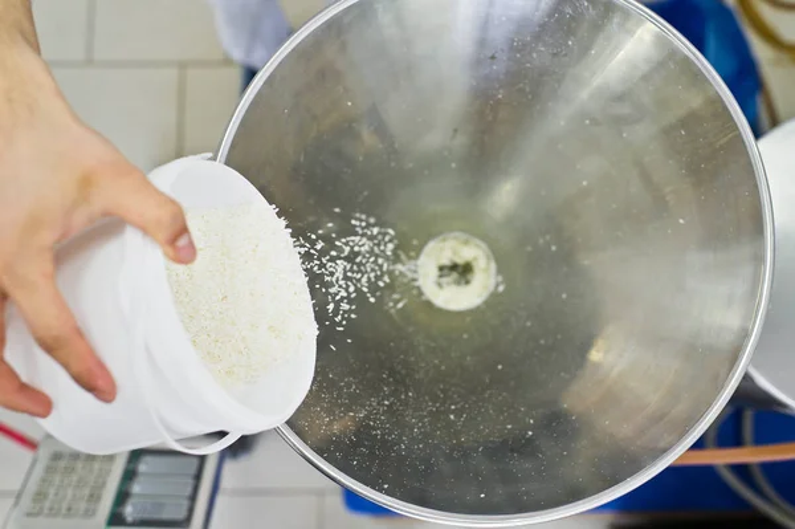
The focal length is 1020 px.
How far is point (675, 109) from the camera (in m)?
0.795
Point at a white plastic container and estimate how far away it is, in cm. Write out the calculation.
Pixel: (150, 340)
Endpoints: (150, 175), (158, 443)
Size in the image = sqrt((158 - 150)^2 + (443 - 175)^2) = 268 px
Actual size ≈ 16.0 cm
Depth = focal length * actual size / size in the image = 1020 * 16.0 / 268 = 60.9 cm
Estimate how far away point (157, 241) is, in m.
0.580
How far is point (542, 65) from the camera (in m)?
0.832
